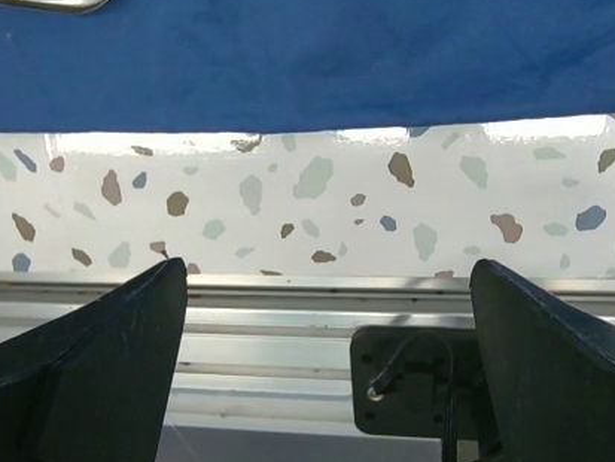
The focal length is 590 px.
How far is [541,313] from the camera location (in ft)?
0.335

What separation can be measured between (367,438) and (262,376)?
0.076 m

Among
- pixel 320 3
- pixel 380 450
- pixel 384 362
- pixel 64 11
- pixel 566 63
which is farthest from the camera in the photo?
pixel 380 450

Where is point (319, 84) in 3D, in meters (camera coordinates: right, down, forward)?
(0.006, -0.070, 0.278)

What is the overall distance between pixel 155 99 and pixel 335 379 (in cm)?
19.1

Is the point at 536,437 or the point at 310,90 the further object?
the point at 310,90

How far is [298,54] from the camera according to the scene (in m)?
0.275

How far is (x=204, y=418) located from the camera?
15.25 inches

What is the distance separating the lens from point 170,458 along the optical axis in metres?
0.407

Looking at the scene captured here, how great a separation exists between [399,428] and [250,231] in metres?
0.147

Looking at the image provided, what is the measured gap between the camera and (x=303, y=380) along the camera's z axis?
1.186ft

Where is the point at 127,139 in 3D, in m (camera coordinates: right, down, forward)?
(-0.098, -0.050, 0.322)

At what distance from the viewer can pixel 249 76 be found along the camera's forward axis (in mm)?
285

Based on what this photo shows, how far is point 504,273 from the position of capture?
127mm

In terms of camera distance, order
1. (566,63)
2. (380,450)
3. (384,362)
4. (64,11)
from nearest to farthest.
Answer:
(566,63)
(64,11)
(384,362)
(380,450)

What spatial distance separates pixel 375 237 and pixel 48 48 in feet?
0.650

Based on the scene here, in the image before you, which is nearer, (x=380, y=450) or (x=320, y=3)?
(x=320, y=3)

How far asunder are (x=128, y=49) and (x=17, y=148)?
0.322ft

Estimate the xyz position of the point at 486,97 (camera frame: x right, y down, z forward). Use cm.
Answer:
(8.0, -6.0, 25.7)

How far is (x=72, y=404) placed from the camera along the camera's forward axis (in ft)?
0.284

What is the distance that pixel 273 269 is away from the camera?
13.28 inches

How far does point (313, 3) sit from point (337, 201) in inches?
4.01
